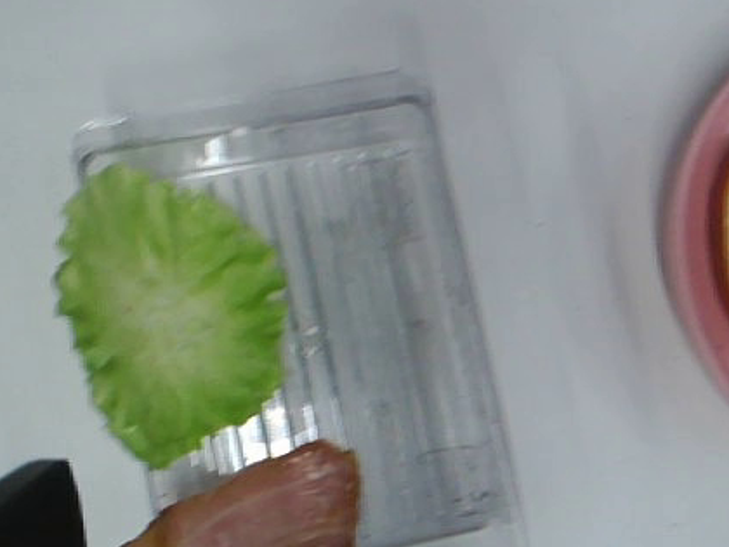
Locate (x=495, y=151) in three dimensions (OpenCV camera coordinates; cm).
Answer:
(5.7, -5.3, 36.8)

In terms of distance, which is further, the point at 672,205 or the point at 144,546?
the point at 672,205

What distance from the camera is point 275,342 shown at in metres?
0.360

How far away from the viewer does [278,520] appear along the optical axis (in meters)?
0.353

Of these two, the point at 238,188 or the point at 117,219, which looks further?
the point at 238,188

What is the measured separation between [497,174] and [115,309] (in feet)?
0.543

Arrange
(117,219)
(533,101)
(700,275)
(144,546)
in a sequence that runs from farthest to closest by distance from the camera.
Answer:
(533,101) > (700,275) > (117,219) > (144,546)

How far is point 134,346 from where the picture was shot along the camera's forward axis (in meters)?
0.319

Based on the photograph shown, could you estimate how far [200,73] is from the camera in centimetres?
36.8

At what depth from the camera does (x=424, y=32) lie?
1.215ft

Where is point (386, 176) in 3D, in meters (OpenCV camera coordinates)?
(0.009, -0.042, 0.367)

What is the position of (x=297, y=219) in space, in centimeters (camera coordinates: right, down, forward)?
(-2.8, -2.3, 36.5)

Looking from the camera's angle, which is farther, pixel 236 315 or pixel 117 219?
pixel 236 315

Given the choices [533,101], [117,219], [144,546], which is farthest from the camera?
[533,101]

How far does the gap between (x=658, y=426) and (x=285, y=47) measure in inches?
8.97

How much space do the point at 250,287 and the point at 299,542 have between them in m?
0.107

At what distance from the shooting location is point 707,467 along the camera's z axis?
0.362 metres

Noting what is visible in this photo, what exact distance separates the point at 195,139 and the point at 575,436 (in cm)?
19.8

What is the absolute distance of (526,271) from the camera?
0.366 metres

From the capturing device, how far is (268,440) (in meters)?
0.361

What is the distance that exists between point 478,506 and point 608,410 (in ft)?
0.228

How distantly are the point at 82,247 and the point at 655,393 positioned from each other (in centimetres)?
23.8

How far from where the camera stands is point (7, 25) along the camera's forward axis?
36.8 centimetres
